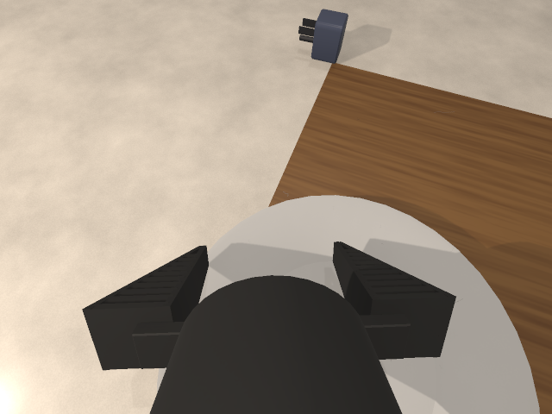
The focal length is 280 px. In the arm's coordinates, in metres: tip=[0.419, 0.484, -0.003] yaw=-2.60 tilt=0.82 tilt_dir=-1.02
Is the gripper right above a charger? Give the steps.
Charger: at (325, 34)
Where the gripper would land if lowered straight down: (271, 260)
Offset right in the picture: about 0.053 m
Offset up in the picture: about 0.195 m
Picture right, in the arm's axes = (cos(yaw), sin(yaw)) = (cos(-2.60), sin(-2.60)) = (-0.857, -0.516)
Picture up, in the arm's axes = (-sin(yaw), cos(yaw)) = (0.516, -0.857)
Move = offset right * picture right + offset up * picture up = 0.053 * (-0.857, -0.516) + 0.195 * (0.516, -0.857) = (0.055, -0.194) m
Goal = tip + move = (0.419, 0.484) + (0.055, -0.194) = (0.474, 0.290) m
Length of the move = sqrt(0.055^2 + (-0.194)^2) = 0.202 m
Lined up (within 0.02 m)? 0.202 >= 0.02, so no
